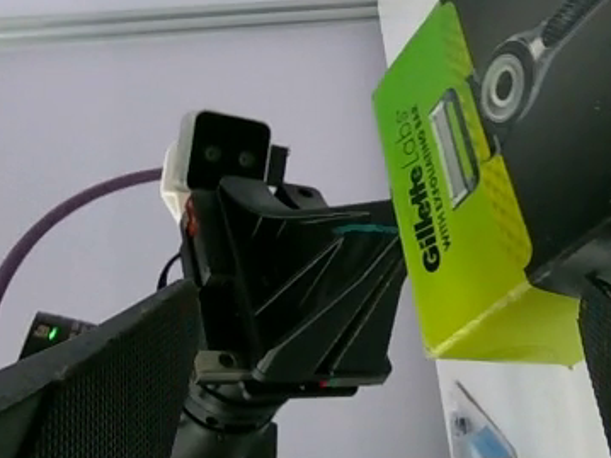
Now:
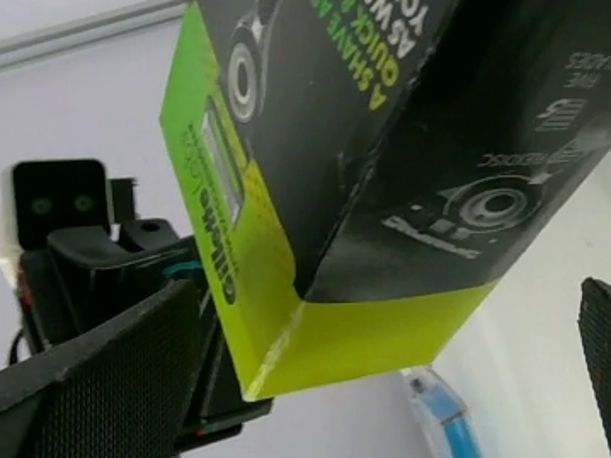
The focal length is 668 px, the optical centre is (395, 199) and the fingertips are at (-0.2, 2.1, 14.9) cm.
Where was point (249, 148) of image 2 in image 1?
[496, 145]
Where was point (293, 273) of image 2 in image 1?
[527, 259]
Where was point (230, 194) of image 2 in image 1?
[457, 178]
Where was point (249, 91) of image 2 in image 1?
[511, 97]
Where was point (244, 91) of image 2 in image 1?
[503, 95]
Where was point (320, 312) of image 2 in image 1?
[538, 297]
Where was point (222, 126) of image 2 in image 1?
[462, 119]
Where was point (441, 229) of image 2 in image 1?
out of view
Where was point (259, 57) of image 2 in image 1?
[534, 71]
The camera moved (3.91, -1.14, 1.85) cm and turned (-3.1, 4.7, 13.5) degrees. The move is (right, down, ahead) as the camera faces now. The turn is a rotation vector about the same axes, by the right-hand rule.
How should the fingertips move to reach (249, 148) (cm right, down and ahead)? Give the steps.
Match in image 1: (496, 145)
Lens distortion: small
Corrected for the turn = (496, 145) rotated by (3.1, -4.7, -13.5) degrees = (422, 94)
Disparity in x = 422 − 249 = 173 px
Pixels from centre = 422 − 395 = 27 px
Depth = (focal length × move right − pixels from centre × move ahead) / disparity = (668 × 3.91 − 27 × 1.85) / 173 = (2611.88 − 49.95) / 173 = 2561.93 / 173 = 14.8 cm
Right of the camera = (x − centre x) × depth / focal length = (249 − 395) × 14.8 / 668 = -3.2 cm
Down from the camera = (y − centre y) × depth / focal length = (148 − 199) × 14.8 / 668 = -1.1 cm
Offset = (right, down, depth) − fingertips = (-3.2, -1.1, 14.8) − (-0.2, 2.1, 14.9) = (-3.0, -3.2, -0.1) cm
Between the fingers? no
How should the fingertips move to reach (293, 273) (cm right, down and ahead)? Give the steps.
Match in image 1: (527, 259)
Lens distortion: small
Corrected for the turn = (527, 259) rotated by (3.1, -4.7, -13.5) degrees = (477, 197)
Disparity in x = 477 − 293 = 184 px
Pixels from centre = 477 − 395 = 82 px
Depth = (focal length × move right − pixels from centre × move ahead) / disparity = (668 × 3.91 − 82 × 1.85) / 184 = (2611.88 − 151.7) / 184 = 2460.18 / 184 = 13.4 cm
Right of the camera = (x − centre x) × depth / focal length = (293 − 395) × 13.4 / 668 = -2.0 cm
Down from the camera = (y − centre y) × depth / focal length = (273 − 199) × 13.4 / 668 = 1.5 cm
Offset = (right, down, depth) − fingertips = (-2.0, 1.5, 13.4) − (-0.2, 2.1, 14.9) = (-1.8, -0.6, -1.5) cm
Between the fingers? maybe
